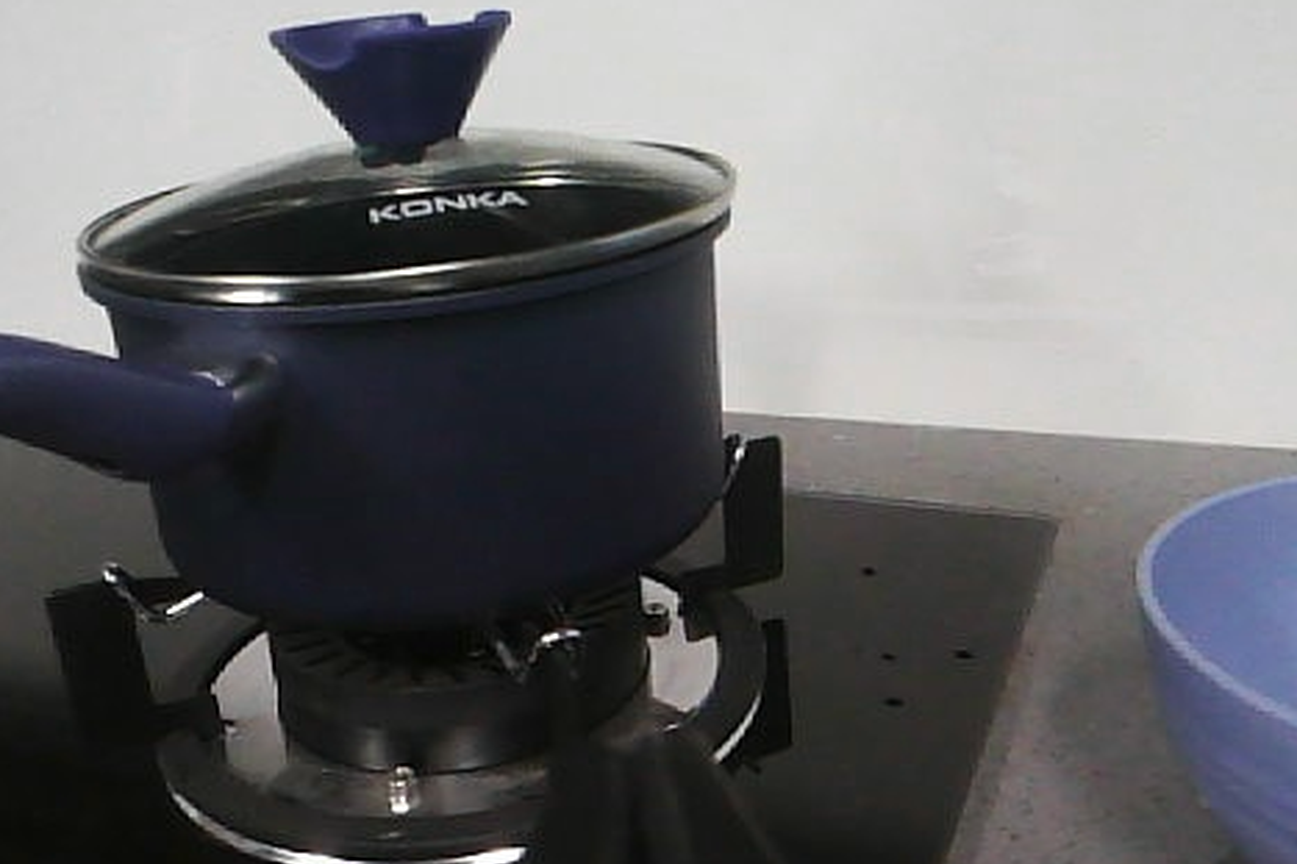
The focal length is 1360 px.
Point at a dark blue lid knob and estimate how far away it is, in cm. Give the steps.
Pixel: (395, 79)
Edges: (389, 15), (393, 154)
Size in the image = √((393 - 389)² + (154 - 15)²) = 139 px
Physical size ≈ 3.4 cm
Depth = focal length × physical size / size in the image = 1360 × 3.4 / 139 = 33.3 cm
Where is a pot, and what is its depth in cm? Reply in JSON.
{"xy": [406, 393], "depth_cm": 30.0}
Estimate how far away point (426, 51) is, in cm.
32.3
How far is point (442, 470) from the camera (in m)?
0.308
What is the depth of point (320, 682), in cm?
36.3
